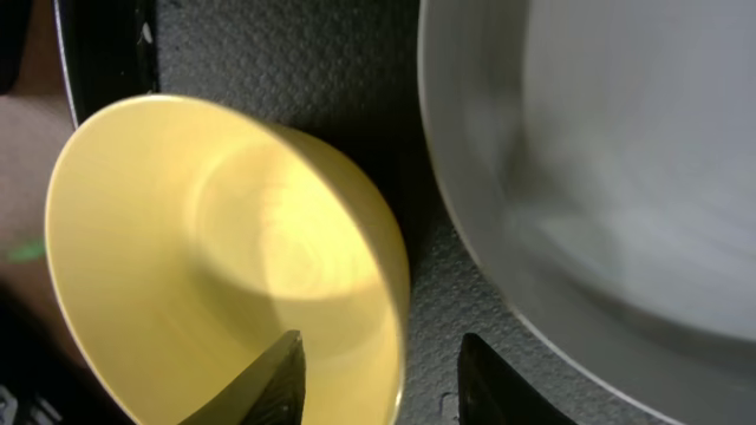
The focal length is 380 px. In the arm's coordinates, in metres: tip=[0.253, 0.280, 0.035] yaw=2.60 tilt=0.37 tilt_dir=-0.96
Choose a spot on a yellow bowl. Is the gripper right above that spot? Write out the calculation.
Yellow bowl: pixel (225, 237)
Spot straight below the gripper: (416, 280)
Error right in the picture ~ -0.079 m
Error up in the picture ~ 0.006 m
Picture right, in the arm's axes = (cos(yaw), sin(yaw)) = (cos(2.60), sin(2.60)) = (-0.857, 0.516)
Picture up, in the arm's axes = (-sin(yaw), cos(yaw)) = (-0.516, -0.857)
Move = error right * picture right + error up * picture up = -0.079 * (-0.857, 0.516) + 0.006 * (-0.516, -0.857) = (0.065, -0.046) m
New position = tip + move = (0.253, 0.280) + (0.065, -0.046) = (0.318, 0.234) m
Length of the move = sqrt(0.065**2 + (-0.046)**2) = 0.080 m
Lined up (within 0.02 m)? 0.080 >= 0.02, so no
